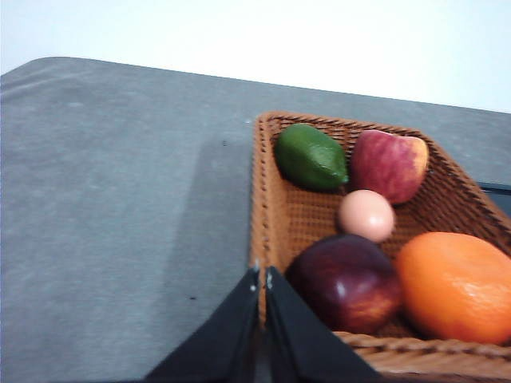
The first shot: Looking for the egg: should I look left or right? right
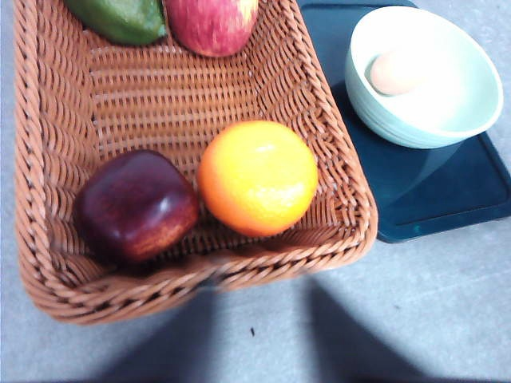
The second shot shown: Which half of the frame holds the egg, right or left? right
